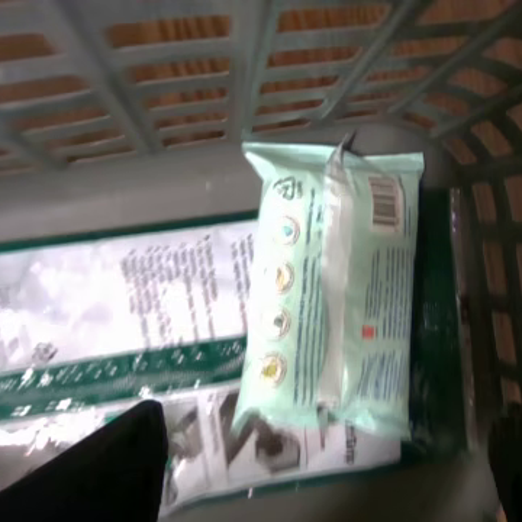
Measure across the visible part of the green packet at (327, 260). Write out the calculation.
Real size ≈ 12.0 cm
Edges: (319, 421), (333, 149)
Apparent size = √((333 − 319)² + (421 − 149)²) = 272 px
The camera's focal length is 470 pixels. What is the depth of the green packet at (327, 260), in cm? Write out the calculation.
Distance = focal length × real size / apparent size = 470 × 12.0 / 272 = 20.7 cm
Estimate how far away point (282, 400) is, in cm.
19.5
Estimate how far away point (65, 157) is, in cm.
17.3
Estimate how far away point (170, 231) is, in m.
0.207
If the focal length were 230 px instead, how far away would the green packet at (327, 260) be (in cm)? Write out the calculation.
Distance = focal length × real size / apparent size = 230 × 12.0 / 272 = 10.1 cm
